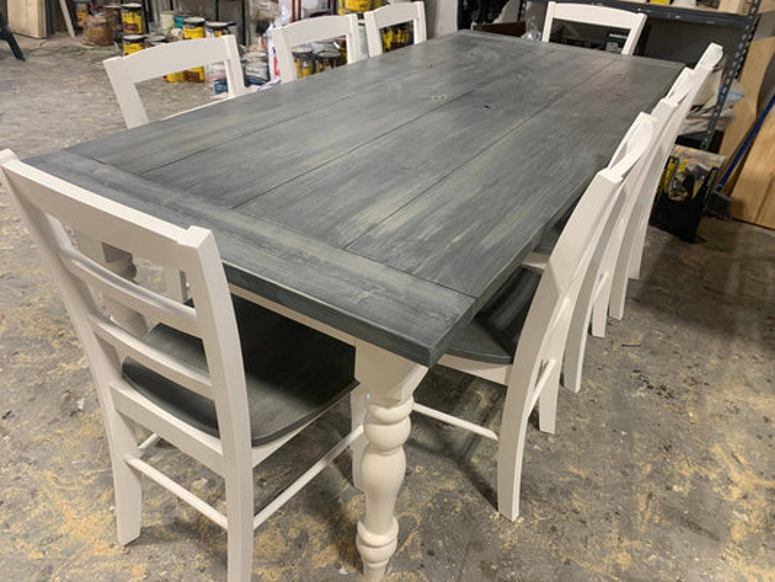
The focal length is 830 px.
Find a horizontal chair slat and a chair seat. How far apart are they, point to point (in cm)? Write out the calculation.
Horizontal chair slat: at (131, 294), depth ≈ 147.6 cm
Chair seat: at (271, 374), depth ≈ 175.8 cm
Difference in the image plane ≈ 26.8 cm
Depth difference = 175.8 - 147.6 = 28.2 cm
Straight-line distance = √(difference in the image plane² + depth difference²) = √(26.8² + 28.2²) = 38.9 cm
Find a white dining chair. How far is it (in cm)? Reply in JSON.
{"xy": [537, 322], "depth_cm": 176.4}
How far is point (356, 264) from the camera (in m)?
1.542
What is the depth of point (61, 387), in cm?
243.0
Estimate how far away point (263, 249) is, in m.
1.570
